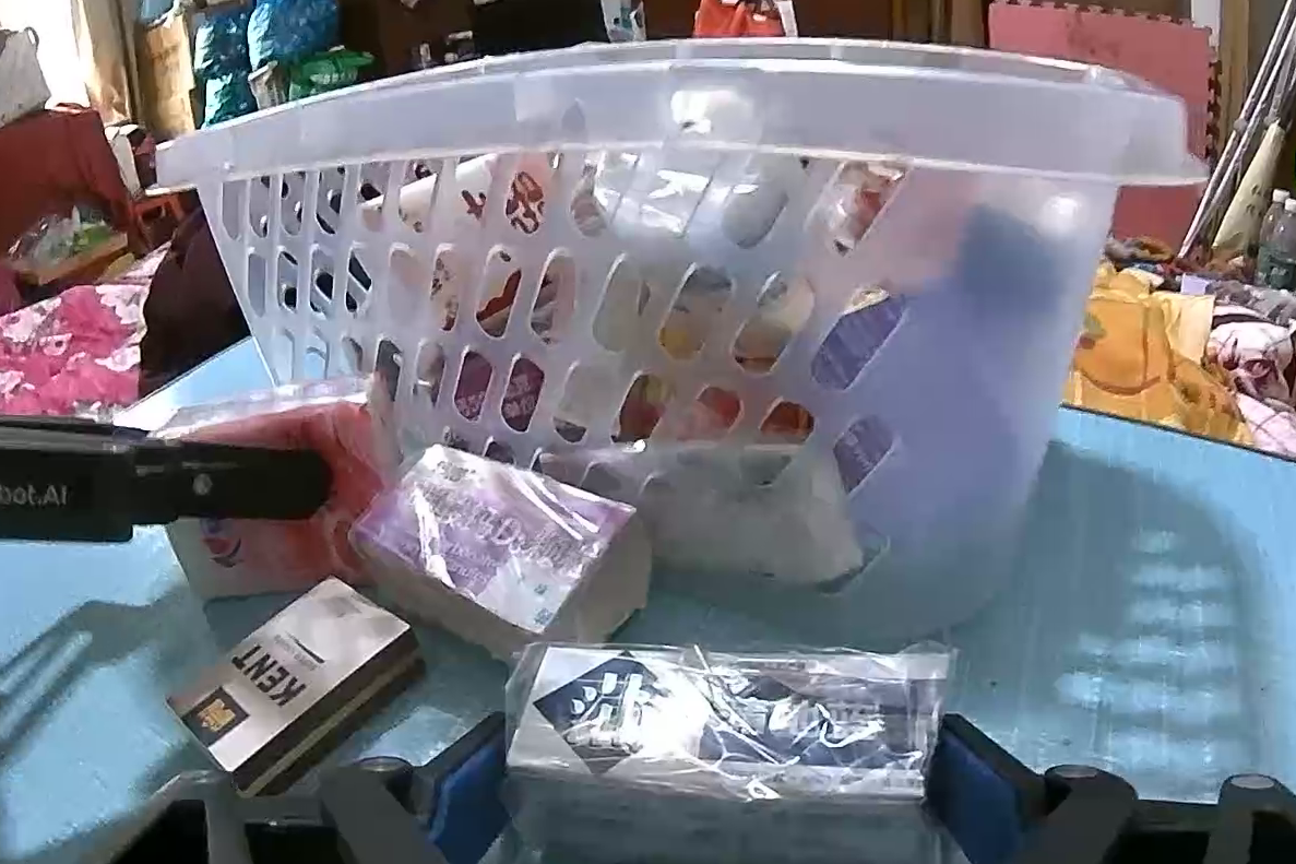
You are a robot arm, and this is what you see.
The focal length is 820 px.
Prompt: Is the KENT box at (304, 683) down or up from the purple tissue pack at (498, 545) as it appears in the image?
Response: down

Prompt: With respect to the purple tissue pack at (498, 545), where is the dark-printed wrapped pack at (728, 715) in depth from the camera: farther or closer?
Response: closer

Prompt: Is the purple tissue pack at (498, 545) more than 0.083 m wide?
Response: no

